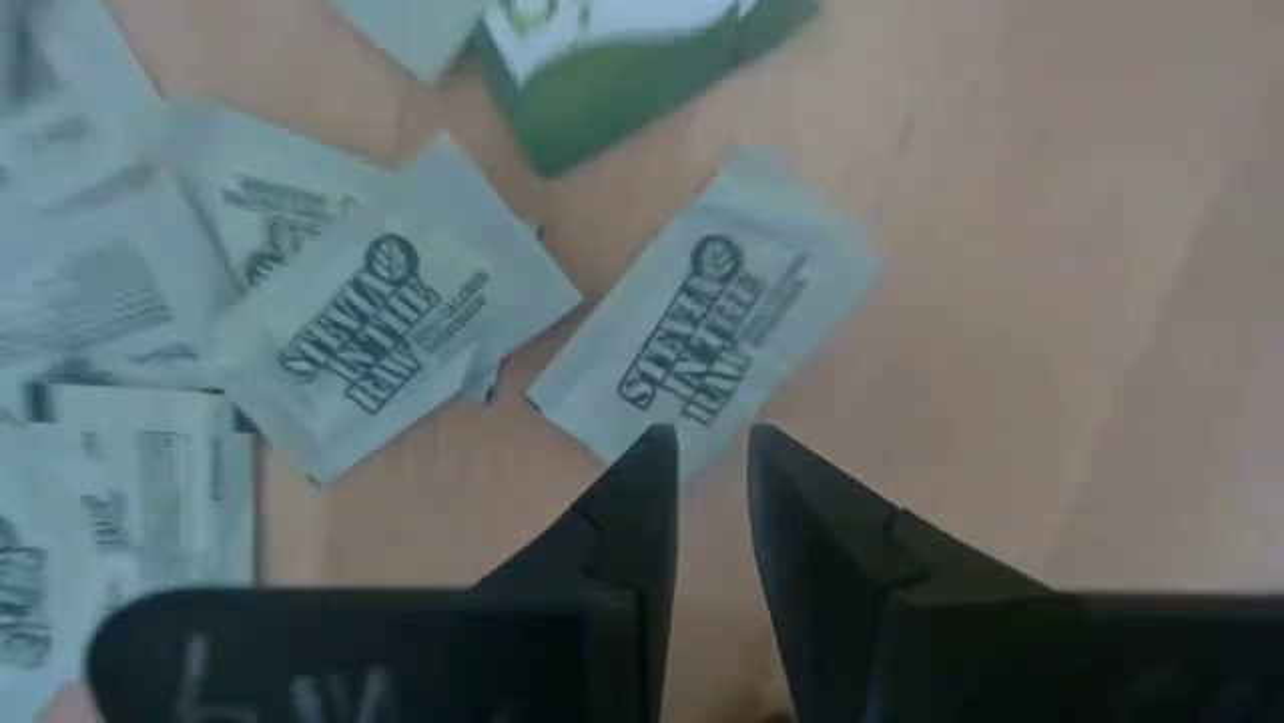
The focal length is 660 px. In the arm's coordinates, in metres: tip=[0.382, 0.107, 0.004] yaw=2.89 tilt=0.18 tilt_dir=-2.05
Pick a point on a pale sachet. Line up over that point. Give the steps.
Pale sachet: pixel (743, 288)
Going straight down, the gripper lands at: (691, 445)
Error right in the picture ~ 0.009 m
Error up in the picture ~ 0.030 m
Picture right, in the arm's axes = (cos(yaw), sin(yaw)) = (cos(2.89), sin(2.89)) = (-0.969, 0.249)
Picture up, in the arm's axes = (-sin(yaw), cos(yaw)) = (-0.249, -0.969)
Move = error right * picture right + error up * picture up = 0.009 * (-0.969, 0.249) + 0.030 * (-0.249, -0.969) = (-0.016, -0.027) m
Goal = tip + move = (0.382, 0.107) + (-0.016, -0.027) = (0.366, 0.080) m
Length of the move = sqrt((-0.016)**2 + (-0.027)**2) = 0.031 m
Already lined up (within 0.02 m)? 0.031 >= 0.02, so no
